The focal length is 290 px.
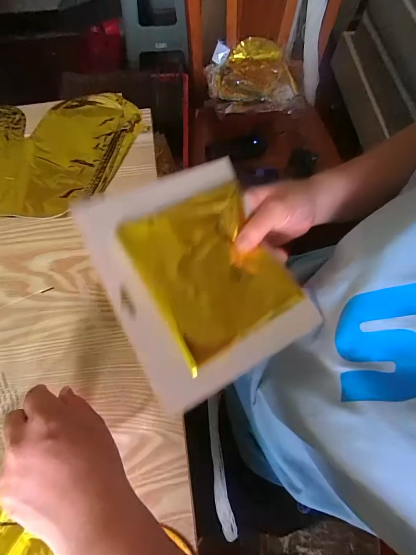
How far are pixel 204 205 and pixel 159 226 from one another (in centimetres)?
5.5

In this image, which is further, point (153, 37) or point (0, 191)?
point (153, 37)

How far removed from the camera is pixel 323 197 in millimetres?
311

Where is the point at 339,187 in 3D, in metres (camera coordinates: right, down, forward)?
(0.140, -0.097, 0.317)

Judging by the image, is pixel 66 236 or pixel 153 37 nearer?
pixel 66 236

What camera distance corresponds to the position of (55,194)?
380 millimetres

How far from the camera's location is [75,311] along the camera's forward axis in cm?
33.3

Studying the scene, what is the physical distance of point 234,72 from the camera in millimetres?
841

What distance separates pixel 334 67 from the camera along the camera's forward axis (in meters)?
1.56

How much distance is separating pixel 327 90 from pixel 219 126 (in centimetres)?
122.6

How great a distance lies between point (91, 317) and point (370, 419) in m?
0.28

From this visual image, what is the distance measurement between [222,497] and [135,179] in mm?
490

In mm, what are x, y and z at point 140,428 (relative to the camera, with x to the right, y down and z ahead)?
(-69, 153, 292)

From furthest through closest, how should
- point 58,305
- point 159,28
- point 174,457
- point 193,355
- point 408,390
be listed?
point 159,28
point 58,305
point 174,457
point 193,355
point 408,390

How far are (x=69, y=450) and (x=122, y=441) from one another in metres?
0.10

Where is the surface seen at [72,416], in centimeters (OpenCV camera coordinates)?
(-10.4, 10.6, 21.8)

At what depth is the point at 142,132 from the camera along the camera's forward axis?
427 millimetres

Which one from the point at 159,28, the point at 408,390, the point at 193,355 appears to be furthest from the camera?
the point at 159,28

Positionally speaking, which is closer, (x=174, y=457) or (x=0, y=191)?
(x=174, y=457)

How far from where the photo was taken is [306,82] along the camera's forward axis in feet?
3.22

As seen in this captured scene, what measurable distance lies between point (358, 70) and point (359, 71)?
0.047 ft

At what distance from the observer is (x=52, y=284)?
344 mm

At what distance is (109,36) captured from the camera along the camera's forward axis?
1528 mm
